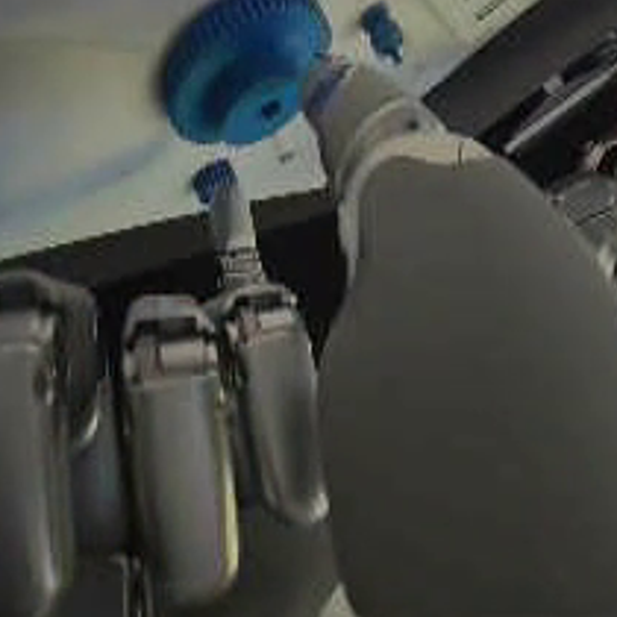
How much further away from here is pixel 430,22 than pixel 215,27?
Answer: About 7.5 cm
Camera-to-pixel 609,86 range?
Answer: About 113.1 cm
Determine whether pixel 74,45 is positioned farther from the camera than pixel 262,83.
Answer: No
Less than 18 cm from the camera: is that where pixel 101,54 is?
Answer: Yes
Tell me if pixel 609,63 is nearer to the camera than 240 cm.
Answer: Yes
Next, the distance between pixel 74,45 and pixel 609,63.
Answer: About 166.7 cm
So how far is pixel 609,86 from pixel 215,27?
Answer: About 167.8 cm
